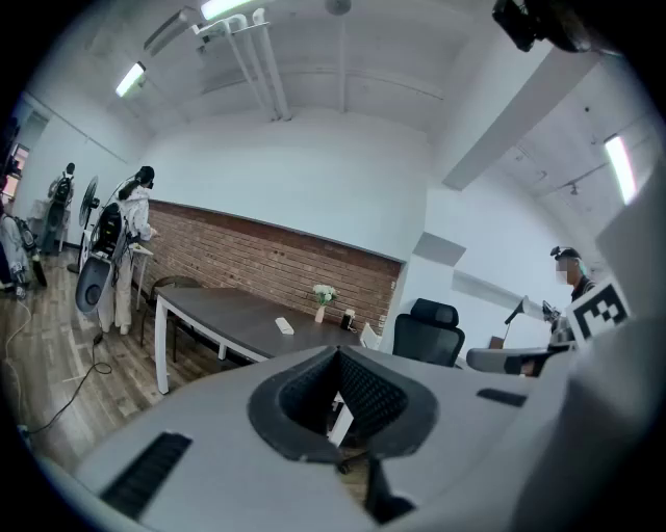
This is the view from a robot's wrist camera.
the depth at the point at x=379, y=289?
roughly 132.7 cm
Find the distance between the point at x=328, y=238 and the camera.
roughly 127.8 cm
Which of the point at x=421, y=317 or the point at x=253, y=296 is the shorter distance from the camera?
the point at x=421, y=317
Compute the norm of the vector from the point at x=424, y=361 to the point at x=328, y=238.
roughly 116.5 cm
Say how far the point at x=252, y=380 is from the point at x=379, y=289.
roughly 134.7 cm
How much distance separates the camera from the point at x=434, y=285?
roughly 111.7 cm
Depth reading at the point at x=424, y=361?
roughly 89.0 cm
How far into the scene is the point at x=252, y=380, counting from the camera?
roughly 5.6 cm
